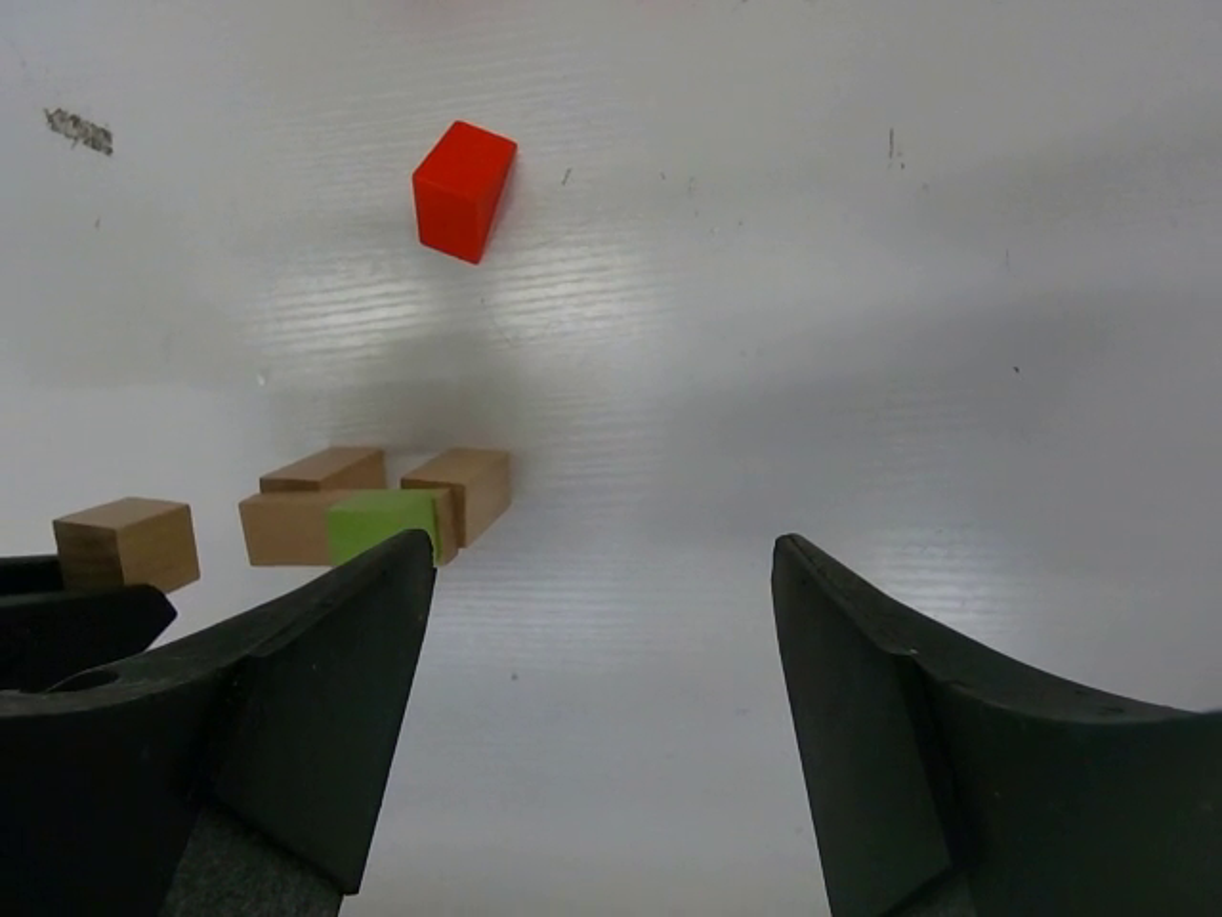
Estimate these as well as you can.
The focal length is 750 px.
[request] The lime green block at (367, 516) would vanish from the frame earliest under a pan in which direction, right or left?
[reply] right
[request] If I add a logo on one half, which half keeps it off the lime green block at (367, 516), left or right?
[reply] right
